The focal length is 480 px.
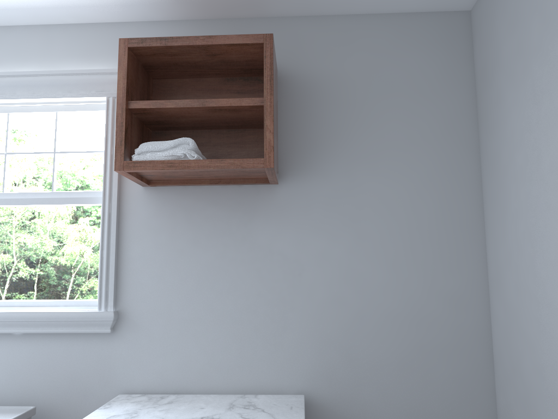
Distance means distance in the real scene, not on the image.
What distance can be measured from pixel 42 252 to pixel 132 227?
12.7 meters

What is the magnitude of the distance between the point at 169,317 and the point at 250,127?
953mm

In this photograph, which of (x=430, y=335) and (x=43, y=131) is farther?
(x=43, y=131)

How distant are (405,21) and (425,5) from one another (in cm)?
11

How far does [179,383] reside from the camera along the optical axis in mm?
2174

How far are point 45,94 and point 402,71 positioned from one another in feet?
5.68

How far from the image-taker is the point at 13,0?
2226mm

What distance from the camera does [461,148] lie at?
2.25 metres

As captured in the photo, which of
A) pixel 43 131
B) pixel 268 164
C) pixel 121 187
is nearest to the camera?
pixel 268 164

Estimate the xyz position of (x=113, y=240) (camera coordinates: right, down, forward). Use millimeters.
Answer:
(-769, 146, 2247)

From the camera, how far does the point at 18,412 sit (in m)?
2.05

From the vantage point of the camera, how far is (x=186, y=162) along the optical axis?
6.36ft

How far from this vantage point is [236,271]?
223cm

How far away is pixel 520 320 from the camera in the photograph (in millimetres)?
1861

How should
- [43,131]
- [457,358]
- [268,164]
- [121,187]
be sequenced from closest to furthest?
[268,164], [457,358], [121,187], [43,131]

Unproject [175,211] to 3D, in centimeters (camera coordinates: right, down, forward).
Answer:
(-49, 1, 228)

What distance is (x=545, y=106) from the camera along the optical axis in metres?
1.64

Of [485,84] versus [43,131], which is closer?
[485,84]

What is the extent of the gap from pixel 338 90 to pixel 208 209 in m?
0.84

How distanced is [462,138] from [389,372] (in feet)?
3.68

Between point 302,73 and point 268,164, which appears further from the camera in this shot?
point 302,73

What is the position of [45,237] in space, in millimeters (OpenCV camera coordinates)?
(-6568, 774, 13593)

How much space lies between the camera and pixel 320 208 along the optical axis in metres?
2.25
